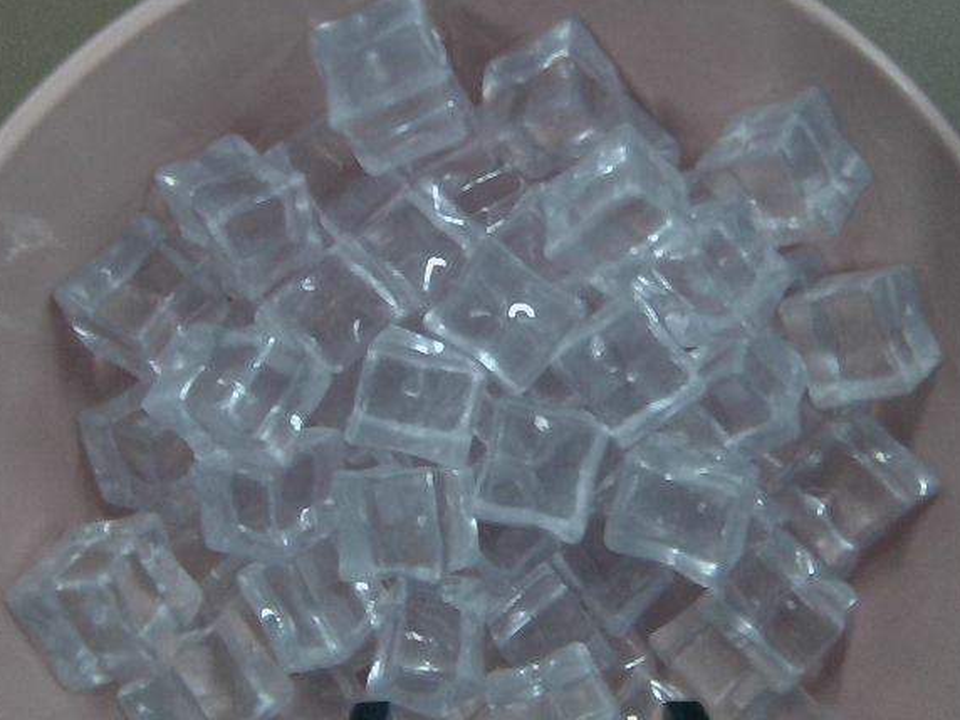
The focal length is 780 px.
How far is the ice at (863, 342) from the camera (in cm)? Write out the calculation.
Physical size ≈ 2.7 cm
Edges: (840, 274), (882, 396)
Size in the image = sqrt((882 - 840)^2 + (396 - 274)^2) = 129 px
Distance = focal length * physical size / size in the image = 780 * 2.7 / 129 = 16.3 cm
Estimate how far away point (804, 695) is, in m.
0.177
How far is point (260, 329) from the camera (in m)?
0.154
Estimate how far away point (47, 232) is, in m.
0.130
